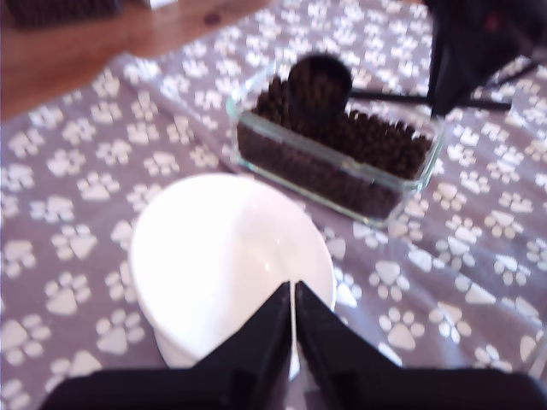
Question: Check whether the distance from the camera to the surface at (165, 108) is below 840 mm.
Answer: Yes

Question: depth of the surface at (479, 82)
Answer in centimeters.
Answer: 24.7 cm

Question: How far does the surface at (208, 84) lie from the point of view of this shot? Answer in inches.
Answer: 18.3 in

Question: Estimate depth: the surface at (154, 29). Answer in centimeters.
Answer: 53.5 cm

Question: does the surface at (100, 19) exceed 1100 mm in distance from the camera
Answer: No

